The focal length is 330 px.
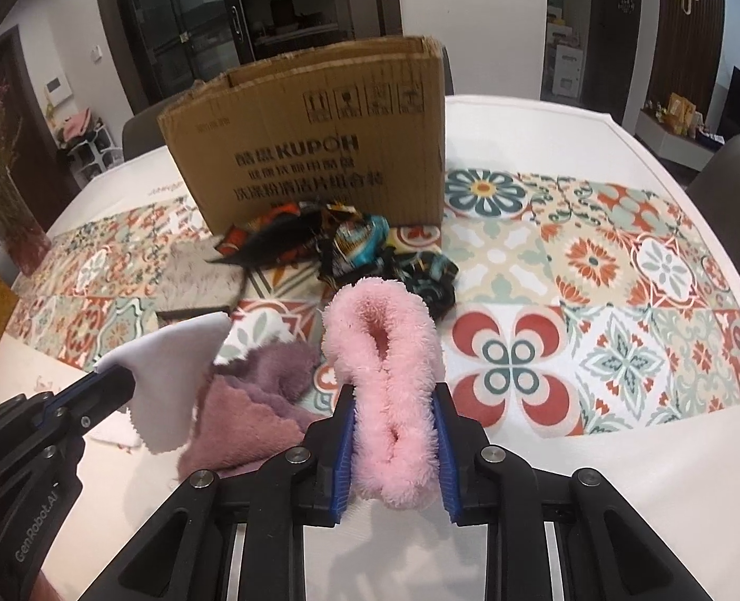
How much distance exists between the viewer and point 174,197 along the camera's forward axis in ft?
1.37

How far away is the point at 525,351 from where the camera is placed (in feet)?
0.64

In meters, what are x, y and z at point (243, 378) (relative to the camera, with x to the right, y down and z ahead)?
(-0.081, 0.049, 0.191)

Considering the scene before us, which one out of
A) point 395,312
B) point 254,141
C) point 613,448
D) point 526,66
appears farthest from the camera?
point 526,66

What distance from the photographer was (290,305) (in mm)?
247

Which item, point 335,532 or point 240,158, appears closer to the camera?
point 335,532

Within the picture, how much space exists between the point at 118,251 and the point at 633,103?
9.685 feet

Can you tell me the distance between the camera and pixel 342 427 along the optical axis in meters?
0.09

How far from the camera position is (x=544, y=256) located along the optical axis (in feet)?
0.79

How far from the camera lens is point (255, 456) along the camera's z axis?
15.8cm

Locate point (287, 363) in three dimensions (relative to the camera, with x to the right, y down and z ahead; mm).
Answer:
(-51, 39, 195)

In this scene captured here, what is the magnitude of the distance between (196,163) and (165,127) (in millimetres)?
45

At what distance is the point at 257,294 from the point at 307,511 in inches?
8.64

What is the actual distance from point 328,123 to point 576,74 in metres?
3.59

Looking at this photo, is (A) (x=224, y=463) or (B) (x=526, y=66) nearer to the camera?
(A) (x=224, y=463)

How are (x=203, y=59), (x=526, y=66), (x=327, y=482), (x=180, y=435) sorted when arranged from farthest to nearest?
(x=203, y=59) → (x=526, y=66) → (x=180, y=435) → (x=327, y=482)

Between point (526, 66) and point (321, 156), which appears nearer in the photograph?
point (321, 156)

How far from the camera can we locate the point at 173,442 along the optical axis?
0.16 meters

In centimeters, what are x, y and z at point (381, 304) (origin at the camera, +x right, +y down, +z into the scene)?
(0.4, 0.2, 12.2)

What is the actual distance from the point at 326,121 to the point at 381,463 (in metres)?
0.21

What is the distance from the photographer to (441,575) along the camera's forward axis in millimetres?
121

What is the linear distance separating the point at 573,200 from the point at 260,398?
33.6cm

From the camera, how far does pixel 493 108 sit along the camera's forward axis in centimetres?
45.8
